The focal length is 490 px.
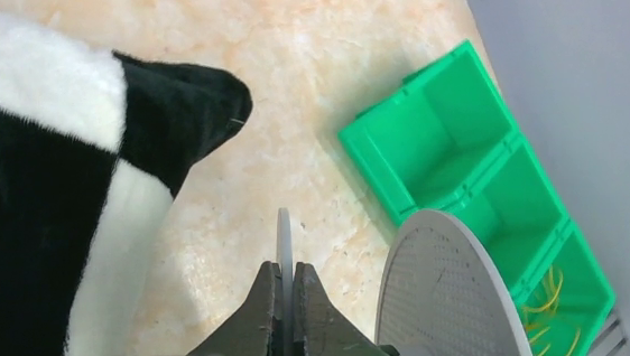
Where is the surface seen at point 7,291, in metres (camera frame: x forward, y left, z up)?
(0.193, 0.129, -0.047)

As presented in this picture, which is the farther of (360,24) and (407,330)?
(360,24)

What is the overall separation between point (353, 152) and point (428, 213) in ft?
0.963

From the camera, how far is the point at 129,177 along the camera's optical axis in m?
0.242

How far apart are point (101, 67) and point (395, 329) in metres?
0.205

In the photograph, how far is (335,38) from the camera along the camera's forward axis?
553 millimetres

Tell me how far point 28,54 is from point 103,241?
97 millimetres

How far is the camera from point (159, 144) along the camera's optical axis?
0.266 meters

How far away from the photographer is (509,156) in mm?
542

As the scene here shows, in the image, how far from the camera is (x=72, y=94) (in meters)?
0.233

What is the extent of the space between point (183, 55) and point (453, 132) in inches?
13.26

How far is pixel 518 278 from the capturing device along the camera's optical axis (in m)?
0.512

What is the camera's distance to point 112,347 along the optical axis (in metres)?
0.244

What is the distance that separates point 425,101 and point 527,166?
14.0 cm

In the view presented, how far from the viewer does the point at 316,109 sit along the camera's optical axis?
518mm

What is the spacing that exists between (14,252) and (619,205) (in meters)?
0.729

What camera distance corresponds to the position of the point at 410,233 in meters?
0.217

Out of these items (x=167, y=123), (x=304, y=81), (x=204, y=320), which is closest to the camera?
(x=167, y=123)

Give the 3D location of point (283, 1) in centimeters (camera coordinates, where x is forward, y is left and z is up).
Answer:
(52.5, 3.5, 18.6)

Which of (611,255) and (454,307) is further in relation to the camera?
(611,255)

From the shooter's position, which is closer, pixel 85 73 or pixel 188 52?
pixel 85 73

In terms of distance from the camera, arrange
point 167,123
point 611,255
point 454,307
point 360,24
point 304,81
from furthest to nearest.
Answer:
point 611,255
point 360,24
point 304,81
point 167,123
point 454,307

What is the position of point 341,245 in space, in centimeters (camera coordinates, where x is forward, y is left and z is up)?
(49.7, -2.6, -7.0)
